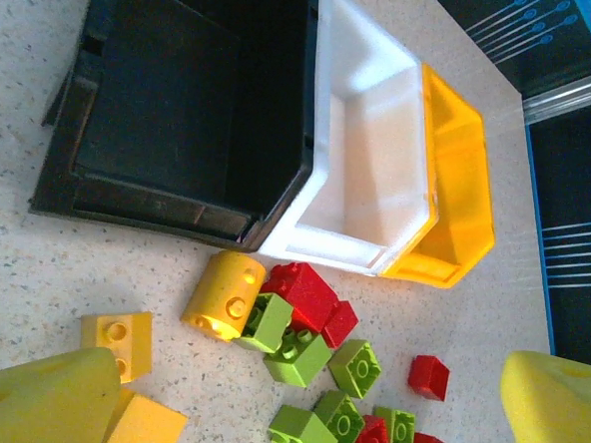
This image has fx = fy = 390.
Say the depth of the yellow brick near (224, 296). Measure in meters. About 0.224 meters.
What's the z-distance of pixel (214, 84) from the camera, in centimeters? Pixel (214, 84) sits about 27.5 centimeters away.
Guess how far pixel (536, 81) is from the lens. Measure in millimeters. I'd say 743 millimeters.
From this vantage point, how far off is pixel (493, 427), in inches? It's about 18.3 inches away.
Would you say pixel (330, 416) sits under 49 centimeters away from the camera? yep
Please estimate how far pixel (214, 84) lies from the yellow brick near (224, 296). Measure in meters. 0.150 meters
